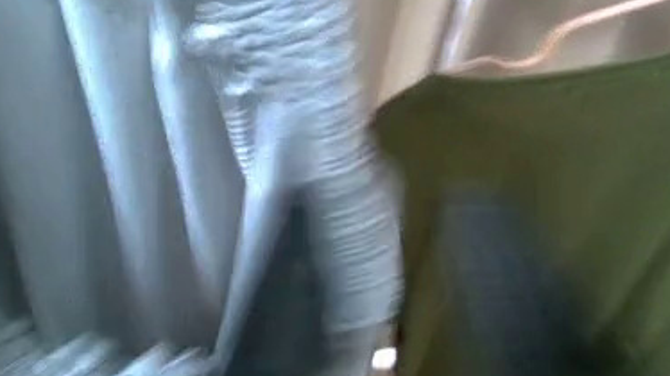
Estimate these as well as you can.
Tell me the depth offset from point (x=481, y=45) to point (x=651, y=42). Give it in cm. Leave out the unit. -9.9
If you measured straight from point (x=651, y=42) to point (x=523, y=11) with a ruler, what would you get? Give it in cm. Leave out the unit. 13.6
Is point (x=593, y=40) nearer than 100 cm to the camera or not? yes
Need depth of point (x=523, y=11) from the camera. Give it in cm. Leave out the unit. 65.6
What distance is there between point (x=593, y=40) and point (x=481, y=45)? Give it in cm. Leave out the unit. 12.6
